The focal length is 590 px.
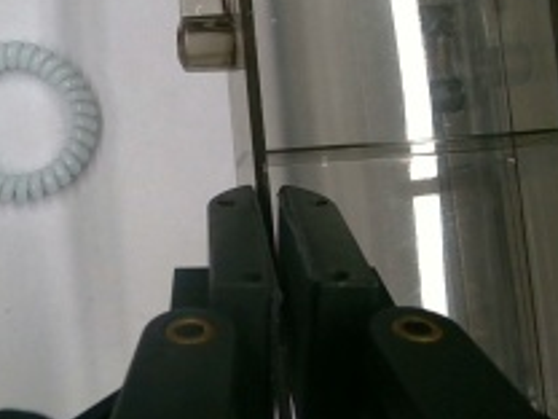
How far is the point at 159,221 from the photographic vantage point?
19.6 cm

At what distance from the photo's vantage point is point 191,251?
0.647 ft

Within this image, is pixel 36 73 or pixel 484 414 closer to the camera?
pixel 484 414

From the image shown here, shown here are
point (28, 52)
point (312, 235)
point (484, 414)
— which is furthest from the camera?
point (28, 52)

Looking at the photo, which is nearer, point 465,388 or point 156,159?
point 465,388

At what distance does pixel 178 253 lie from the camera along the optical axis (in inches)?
7.73

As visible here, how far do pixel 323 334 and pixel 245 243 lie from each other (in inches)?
0.76

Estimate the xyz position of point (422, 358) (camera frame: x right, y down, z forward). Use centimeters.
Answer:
(1.6, 1.7, 6.8)

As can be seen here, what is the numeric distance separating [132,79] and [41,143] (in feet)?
0.125

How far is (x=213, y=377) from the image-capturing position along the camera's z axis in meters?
0.062

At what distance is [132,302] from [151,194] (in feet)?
0.120

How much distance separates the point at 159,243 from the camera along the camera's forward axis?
0.641 ft

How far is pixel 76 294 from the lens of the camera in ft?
0.622

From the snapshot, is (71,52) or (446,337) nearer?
(446,337)

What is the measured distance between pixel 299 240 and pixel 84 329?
0.126 metres

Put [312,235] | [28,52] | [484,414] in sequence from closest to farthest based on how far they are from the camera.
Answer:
1. [484,414]
2. [312,235]
3. [28,52]

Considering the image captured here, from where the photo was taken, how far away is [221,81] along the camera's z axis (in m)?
0.201

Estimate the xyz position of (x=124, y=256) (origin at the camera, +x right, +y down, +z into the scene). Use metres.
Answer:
(-0.052, 0.016, 0.193)

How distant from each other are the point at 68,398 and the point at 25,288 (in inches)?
1.54

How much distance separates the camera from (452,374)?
0.066 meters

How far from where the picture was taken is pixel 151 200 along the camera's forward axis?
0.641ft

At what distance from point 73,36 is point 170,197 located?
6.5 centimetres

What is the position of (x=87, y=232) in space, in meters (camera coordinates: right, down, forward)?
(-0.065, 0.008, 0.191)
